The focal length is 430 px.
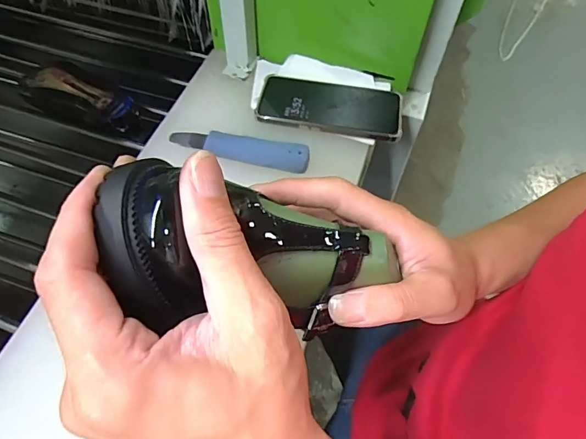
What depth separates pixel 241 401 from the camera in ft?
0.526

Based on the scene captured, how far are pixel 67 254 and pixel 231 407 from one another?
81mm

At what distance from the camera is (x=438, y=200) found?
1.621m

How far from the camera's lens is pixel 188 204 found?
0.566 ft

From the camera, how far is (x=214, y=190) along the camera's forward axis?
0.178 meters

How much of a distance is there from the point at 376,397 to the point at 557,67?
83.49 inches

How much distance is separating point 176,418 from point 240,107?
0.419 metres

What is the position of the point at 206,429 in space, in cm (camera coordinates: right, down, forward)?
(-3.1, 7.5, 15.5)

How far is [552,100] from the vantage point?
1997 millimetres

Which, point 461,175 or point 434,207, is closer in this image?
point 461,175

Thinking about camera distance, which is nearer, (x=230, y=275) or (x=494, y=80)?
(x=230, y=275)

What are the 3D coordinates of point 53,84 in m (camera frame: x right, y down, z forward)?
(-0.315, -0.178, 0.566)

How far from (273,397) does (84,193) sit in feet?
0.359

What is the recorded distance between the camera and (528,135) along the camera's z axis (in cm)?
201.0

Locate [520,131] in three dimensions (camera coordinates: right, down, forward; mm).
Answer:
(1039, -403, 2006)

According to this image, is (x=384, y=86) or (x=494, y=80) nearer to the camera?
(x=384, y=86)

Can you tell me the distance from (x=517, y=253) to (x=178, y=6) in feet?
1.625

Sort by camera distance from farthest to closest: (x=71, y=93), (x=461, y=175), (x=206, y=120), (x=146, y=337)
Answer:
(x=461, y=175) → (x=71, y=93) → (x=206, y=120) → (x=146, y=337)

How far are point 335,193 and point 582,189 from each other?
0.274 meters

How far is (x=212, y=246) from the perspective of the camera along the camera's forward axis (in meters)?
0.171

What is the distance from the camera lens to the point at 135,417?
14.6 centimetres

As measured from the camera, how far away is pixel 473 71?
1.911 metres

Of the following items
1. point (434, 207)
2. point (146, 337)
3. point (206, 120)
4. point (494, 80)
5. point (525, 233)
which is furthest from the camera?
point (494, 80)
